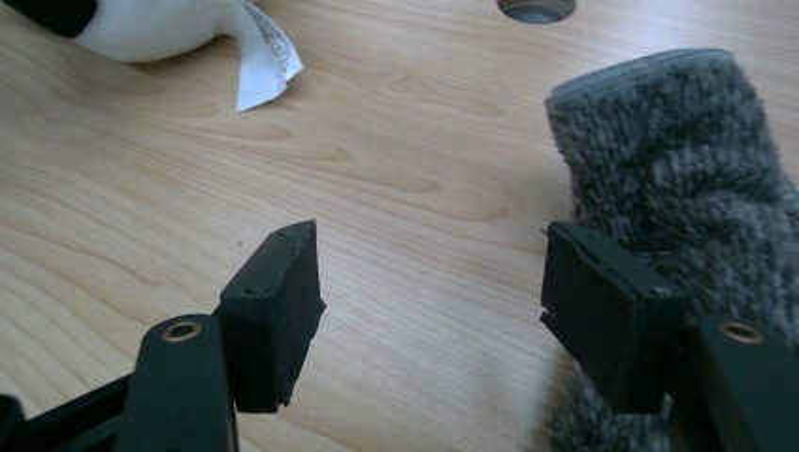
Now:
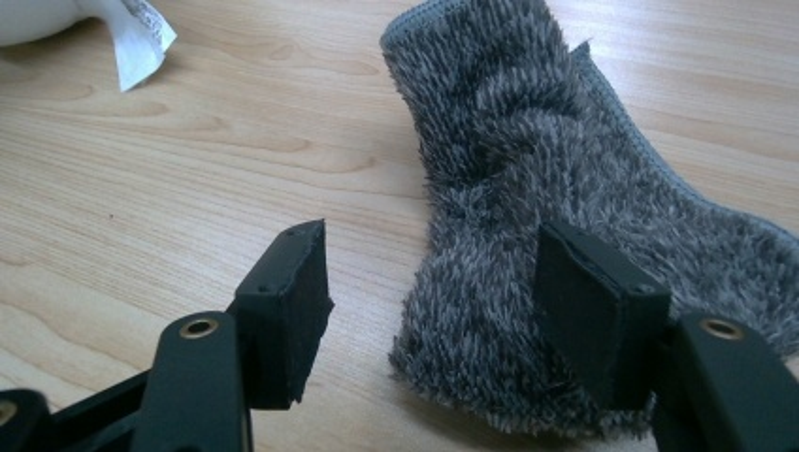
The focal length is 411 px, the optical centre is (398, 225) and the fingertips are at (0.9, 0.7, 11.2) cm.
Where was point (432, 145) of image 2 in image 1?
[594, 213]
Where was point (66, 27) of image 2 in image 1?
[203, 44]
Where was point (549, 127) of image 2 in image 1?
[752, 218]
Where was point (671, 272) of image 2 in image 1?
out of view
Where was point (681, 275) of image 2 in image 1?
out of view
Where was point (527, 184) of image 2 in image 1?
[718, 275]
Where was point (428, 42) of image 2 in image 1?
[611, 110]
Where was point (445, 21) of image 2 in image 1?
[635, 91]
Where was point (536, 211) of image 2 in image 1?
[732, 308]
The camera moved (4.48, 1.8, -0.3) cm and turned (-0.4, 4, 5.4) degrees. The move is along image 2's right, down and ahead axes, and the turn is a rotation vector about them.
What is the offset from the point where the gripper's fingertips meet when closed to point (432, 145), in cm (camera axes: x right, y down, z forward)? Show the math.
Match in image 1: (594, 213)
Lens distortion: small
With the camera's turn undone = (594, 213) rotated by (0.4, -4, -5.4) degrees = (558, 194)
Disparity in x = 558 - 432 = 126 px
Pixels from centre = 558 - 398 = 160 px
Depth = (focal length · move right - pixels from centre · move ahead) / disparity = (411 · 4.48 - 160 · (-0.3)) / 126 = (1841.28 - (-48)) / 126 = 1889.28 / 126 = 15.0 cm
Right of the camera = (x - centre x) · depth / focal length = (432 - 398) · 15.0 / 411 = 1.2 cm
Down from the camera = (y - centre y) · depth / focal length = (145 - 225) · 15.0 / 411 = -2.9 cm
Offset = (right, down, depth) - fingertips = (1.2, -2.9, 15.0) - (0.9, 0.7, 11.2) = (0.3, -3.6, 3.8) cm
Would closing now pinch that exact spot? no
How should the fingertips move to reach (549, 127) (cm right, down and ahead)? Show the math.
Match in image 1: (752, 218)
Lens distortion: small
With the camera's turn undone = (752, 218) rotated by (0.4, -4, -5.4) degrees = (703, 185)
Disparity in x = 703 - 549 = 154 px
Pixels from centre = 703 - 398 = 305 px
Depth = (focal length · move right - pixels from centre · move ahead) / disparity = (411 · 4.48 - 305 · (-0.3)) / 154 = (1841.28 - (-91.5)) / 154 = 1932.78 / 154 = 12.6 cm
Right of the camera = (x - centre x) · depth / focal length = (549 - 398) · 12.6 / 411 = 4.6 cm
Down from the camera = (y - centre y) · depth / focal length = (127 - 225) · 12.6 / 411 = -3.0 cm
Offset = (right, down, depth) - fingertips = (4.6, -3.0, 12.6) - (0.9, 0.7, 11.2) = (3.7, -3.7, 1.4) cm
Would closing now pinch that exact spot? no
